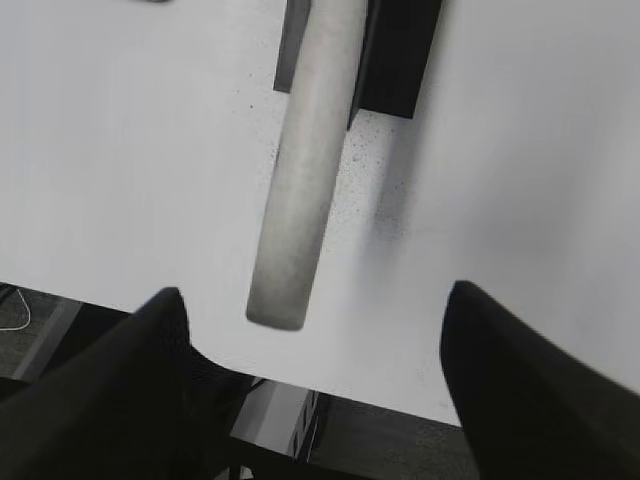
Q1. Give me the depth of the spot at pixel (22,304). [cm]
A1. Around 111.1 centimeters.

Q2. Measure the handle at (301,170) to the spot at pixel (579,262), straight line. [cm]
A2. Around 21.9 centimeters.

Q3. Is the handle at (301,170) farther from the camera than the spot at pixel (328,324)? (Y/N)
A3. N.

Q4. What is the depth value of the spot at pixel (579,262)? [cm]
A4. Around 28.7 centimeters.

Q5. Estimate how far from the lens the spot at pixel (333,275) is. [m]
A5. Around 0.307 meters.

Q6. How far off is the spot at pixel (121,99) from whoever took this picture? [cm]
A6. Around 28.8 centimeters.

